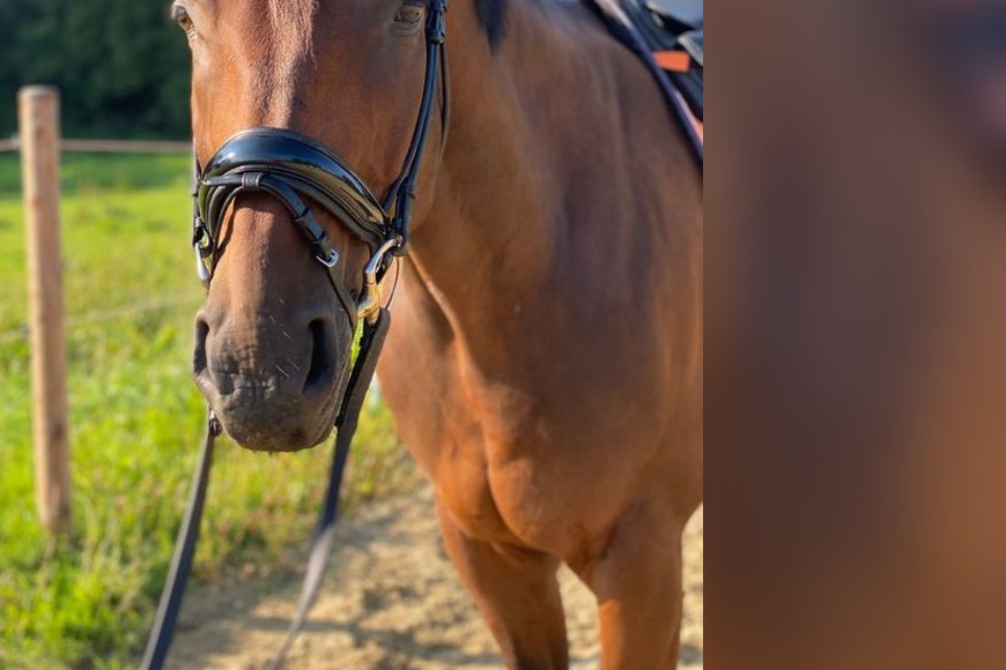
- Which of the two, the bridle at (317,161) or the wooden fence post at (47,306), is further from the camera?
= wooden fence post
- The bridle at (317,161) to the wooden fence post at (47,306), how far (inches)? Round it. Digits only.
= 83
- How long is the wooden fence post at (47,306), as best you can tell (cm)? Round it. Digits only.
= 106
